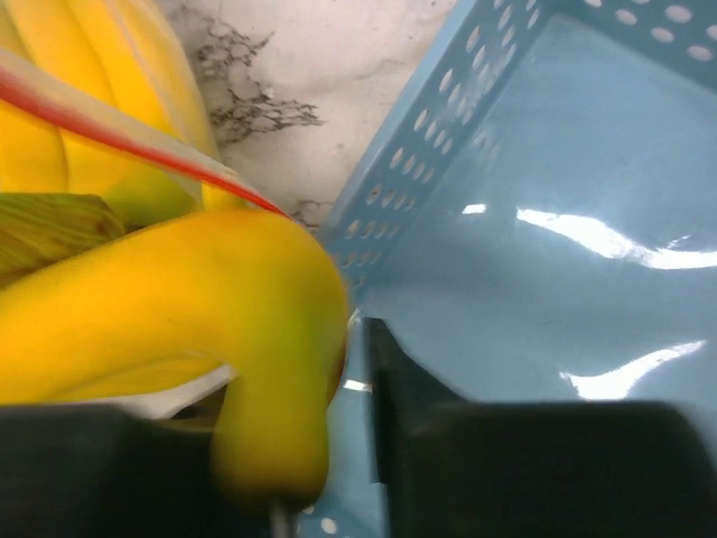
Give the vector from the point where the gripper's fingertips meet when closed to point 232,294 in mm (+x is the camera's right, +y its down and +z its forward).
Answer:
(-18, -14, -63)

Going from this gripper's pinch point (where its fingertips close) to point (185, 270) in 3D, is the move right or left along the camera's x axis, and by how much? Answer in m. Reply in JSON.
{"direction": "left", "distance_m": 0.028}

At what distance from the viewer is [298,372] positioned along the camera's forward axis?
0.084m

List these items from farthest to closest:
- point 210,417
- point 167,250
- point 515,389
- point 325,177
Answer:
point 325,177 → point 515,389 → point 167,250 → point 210,417

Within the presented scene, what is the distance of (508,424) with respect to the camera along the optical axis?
33mm

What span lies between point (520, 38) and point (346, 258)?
0.117 metres

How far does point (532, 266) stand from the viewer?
20.6cm

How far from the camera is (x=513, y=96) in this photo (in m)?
0.202

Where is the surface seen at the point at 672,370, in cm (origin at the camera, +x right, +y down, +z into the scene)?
(13.6, 4.3, 19.0)

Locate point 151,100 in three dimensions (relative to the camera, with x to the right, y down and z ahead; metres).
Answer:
(-0.088, -0.072, 0.184)

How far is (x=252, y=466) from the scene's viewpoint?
6.3 centimetres

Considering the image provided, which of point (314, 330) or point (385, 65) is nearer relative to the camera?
point (314, 330)

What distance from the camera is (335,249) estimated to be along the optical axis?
16.3 centimetres

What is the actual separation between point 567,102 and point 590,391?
0.132 meters

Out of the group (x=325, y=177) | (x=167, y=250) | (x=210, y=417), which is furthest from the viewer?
(x=325, y=177)

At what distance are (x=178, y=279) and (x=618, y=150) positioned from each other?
187 mm

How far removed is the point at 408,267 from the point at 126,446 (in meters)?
0.198

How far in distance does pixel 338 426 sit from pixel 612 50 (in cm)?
22.8

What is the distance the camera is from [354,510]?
0.252 m

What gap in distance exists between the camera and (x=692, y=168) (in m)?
0.180

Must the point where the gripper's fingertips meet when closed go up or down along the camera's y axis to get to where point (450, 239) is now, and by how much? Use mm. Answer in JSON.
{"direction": "up", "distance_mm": 34}

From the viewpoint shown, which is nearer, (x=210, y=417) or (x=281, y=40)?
(x=210, y=417)

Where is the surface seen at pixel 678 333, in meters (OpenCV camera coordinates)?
(0.137, 0.027, 0.188)

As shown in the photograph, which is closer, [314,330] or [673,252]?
[314,330]

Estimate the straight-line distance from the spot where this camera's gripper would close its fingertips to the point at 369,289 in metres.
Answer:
0.086

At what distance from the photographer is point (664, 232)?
0.610ft

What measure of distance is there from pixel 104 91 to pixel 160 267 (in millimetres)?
137
